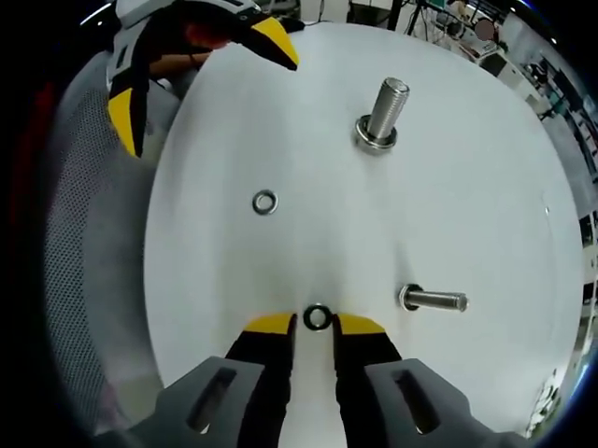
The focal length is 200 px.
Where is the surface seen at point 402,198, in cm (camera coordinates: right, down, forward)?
(7.6, -2.4, 14.2)

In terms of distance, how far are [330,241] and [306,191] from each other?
0.131 ft

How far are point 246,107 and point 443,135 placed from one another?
0.212 meters

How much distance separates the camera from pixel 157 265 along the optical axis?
0.132 metres

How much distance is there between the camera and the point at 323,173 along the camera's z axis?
0.148m

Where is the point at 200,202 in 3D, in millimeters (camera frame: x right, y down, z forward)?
(-85, -22, 144)

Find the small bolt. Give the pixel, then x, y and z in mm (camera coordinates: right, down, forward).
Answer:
(434,299), at (72, 39, 88)

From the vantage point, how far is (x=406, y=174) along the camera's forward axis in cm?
14.7

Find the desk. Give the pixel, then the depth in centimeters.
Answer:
(467,206), 14.0 centimeters

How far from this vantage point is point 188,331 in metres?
0.119

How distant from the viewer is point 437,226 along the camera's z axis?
0.136m

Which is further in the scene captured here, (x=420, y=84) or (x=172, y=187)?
(x=420, y=84)

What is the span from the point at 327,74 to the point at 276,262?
0.219 m

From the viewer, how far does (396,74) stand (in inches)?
7.42

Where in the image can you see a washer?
[318,318]

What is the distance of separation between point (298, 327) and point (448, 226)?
0.469ft

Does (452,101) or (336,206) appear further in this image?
(452,101)

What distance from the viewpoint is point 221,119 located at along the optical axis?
0.546 feet

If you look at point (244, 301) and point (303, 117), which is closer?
point (244, 301)

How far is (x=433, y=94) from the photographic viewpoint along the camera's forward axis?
7.09 inches
